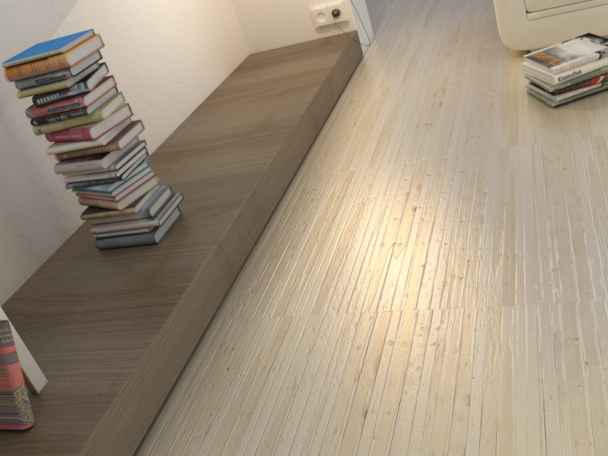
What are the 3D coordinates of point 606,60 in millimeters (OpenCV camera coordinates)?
(1151, -639, 2512)

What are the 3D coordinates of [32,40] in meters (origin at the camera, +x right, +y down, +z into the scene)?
(-1.00, -0.69, 2.38)

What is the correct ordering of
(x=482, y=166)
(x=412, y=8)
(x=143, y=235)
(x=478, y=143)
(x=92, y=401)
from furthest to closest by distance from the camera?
(x=412, y=8), (x=478, y=143), (x=482, y=166), (x=143, y=235), (x=92, y=401)

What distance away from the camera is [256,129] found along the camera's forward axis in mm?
2874

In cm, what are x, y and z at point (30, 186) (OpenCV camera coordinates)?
(-97, -15, 231)

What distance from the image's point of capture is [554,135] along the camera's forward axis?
2385 millimetres

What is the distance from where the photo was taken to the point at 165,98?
3.17 metres

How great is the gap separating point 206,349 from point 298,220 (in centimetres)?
68

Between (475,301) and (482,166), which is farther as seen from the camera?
(482,166)

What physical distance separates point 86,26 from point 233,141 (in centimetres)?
77

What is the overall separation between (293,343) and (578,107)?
4.94 feet

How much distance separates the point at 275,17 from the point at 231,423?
9.50ft

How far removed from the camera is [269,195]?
2.48 metres

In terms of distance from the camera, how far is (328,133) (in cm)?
303

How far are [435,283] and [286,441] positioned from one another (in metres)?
0.63

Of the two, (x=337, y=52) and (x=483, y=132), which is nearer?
(x=483, y=132)

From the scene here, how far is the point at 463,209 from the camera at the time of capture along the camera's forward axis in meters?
2.14

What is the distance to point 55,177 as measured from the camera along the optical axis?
2429mm

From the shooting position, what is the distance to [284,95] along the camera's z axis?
3179 millimetres

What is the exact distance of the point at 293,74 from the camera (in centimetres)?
344

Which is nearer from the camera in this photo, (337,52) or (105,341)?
(105,341)

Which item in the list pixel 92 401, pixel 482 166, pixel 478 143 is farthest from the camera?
pixel 478 143

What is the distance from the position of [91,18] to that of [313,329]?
1.71 metres
